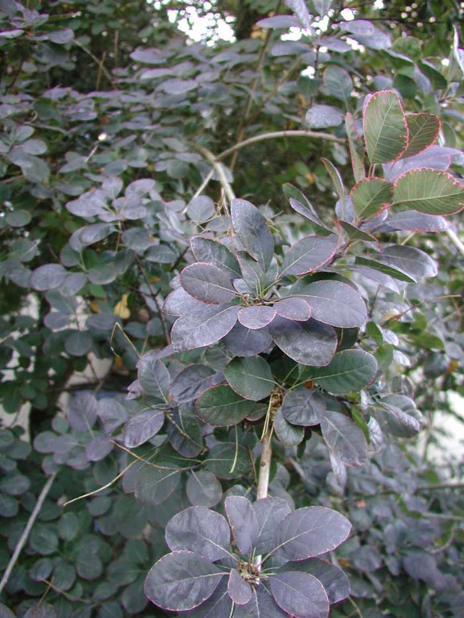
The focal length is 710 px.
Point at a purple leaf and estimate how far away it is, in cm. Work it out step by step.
Pixel: (181, 581)
Endpoints: (144, 589), (222, 571)
Span in pixels = sqrt((222 - 144)^2 + (589 - 571)^2) = 80 px
True span: about 5.7 cm
Depth = focal length * true span / span in pixels = 710 * 5.7 / 80 = 50.6 cm
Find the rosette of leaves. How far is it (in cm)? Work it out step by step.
Pixel: (250, 561)
Endpoints: (150, 569), (347, 535)
Span in pixels = sqrt((347 - 150)^2 + (569 - 535)^2) = 200 px
True span: about 14.6 cm
Depth = focal length * true span / span in pixels = 710 * 14.6 / 200 = 51.8 cm
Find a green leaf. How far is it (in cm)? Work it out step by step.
Pixel: (384, 127)
Endpoints: (383, 90), (386, 162)
Span in pixels = sqrt((386 - 383)^2 + (162 - 90)^2) = 72 px
True span: about 5.5 cm
Depth = focal length * true span / span in pixels = 710 * 5.5 / 72 = 54.2 cm
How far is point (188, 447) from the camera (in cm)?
64.1
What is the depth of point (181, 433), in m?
0.640
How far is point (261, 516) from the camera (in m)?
0.545
